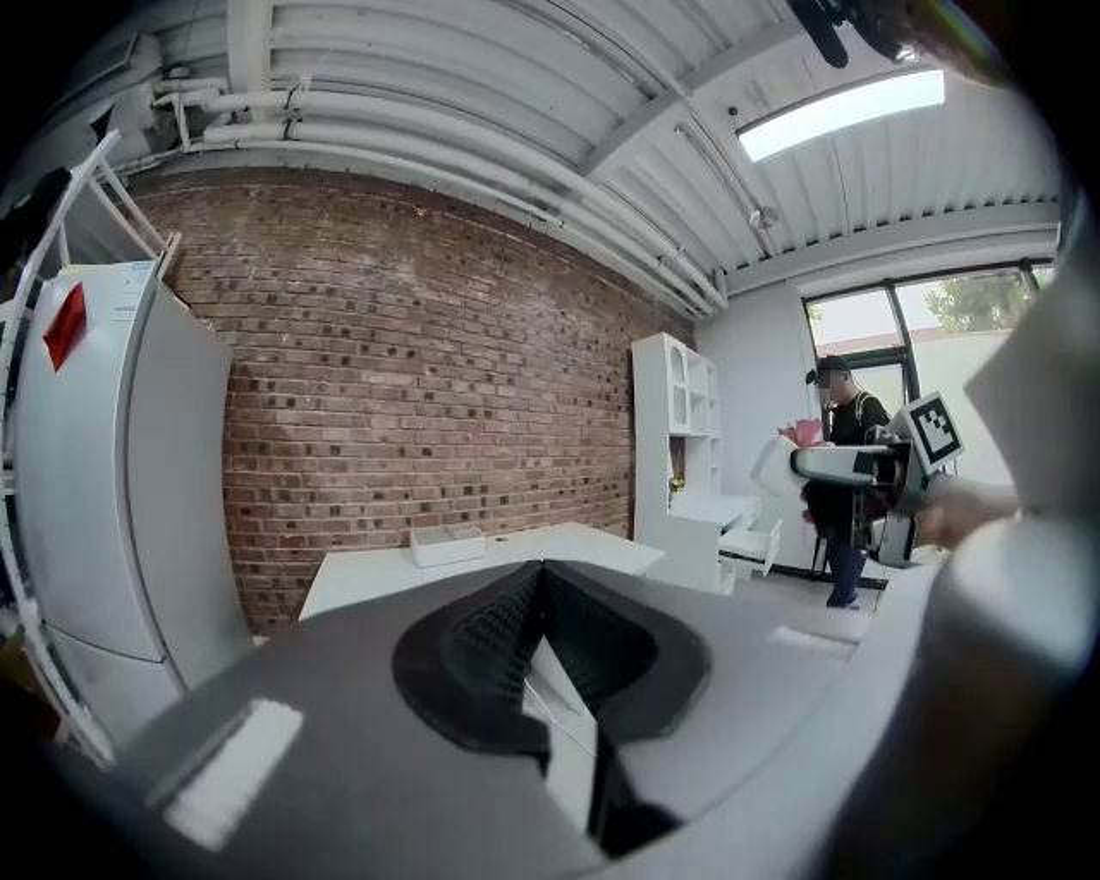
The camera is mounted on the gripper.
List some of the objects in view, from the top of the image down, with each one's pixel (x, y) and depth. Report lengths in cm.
1. white cabinet: [676, 389]; 163.5 cm
2. white box: [433, 545]; 82.5 cm
3. white chair: [739, 550]; 108.3 cm

